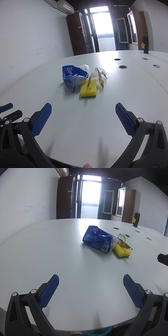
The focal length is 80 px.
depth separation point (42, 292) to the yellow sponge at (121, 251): 216 mm.
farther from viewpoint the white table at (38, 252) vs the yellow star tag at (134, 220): The yellow star tag.
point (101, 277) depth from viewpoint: 213 mm.
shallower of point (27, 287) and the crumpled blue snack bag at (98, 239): Point (27, 287).
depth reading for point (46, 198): 1247 mm.
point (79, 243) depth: 383 mm.
